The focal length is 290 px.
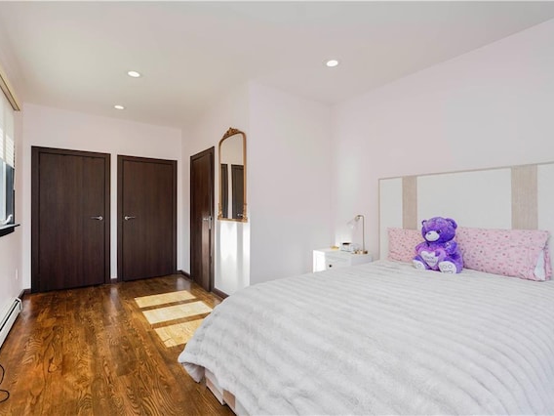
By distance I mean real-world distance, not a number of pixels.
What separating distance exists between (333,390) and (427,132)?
260 cm

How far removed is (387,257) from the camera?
117 inches

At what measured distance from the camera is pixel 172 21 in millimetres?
2083

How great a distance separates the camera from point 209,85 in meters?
3.15

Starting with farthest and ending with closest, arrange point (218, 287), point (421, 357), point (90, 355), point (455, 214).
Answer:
point (218, 287) → point (455, 214) → point (90, 355) → point (421, 357)

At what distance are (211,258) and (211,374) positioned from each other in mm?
2144

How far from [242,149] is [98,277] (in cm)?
292

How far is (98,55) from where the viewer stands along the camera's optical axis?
2.51 meters

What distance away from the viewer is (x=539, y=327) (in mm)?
1221

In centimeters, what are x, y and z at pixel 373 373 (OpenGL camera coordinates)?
(32, -55, -97)

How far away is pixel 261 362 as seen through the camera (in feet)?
4.32

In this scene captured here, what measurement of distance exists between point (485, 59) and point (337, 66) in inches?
47.5

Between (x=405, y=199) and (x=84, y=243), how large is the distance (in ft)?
13.8

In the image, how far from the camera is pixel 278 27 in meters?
2.16

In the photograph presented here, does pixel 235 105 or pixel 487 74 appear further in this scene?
pixel 235 105

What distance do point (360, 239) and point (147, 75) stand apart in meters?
2.87

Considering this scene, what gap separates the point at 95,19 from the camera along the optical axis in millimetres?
2040

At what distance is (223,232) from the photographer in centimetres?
358

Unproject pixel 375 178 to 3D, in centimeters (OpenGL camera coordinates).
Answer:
(111, 33, -328)

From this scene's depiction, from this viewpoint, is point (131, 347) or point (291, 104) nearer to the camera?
point (131, 347)

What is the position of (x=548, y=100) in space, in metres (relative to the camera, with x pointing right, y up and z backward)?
(1.97, 0.78, -2.13)

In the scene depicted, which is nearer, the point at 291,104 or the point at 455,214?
the point at 455,214

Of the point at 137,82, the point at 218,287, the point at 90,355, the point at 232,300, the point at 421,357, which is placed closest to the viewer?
the point at 421,357
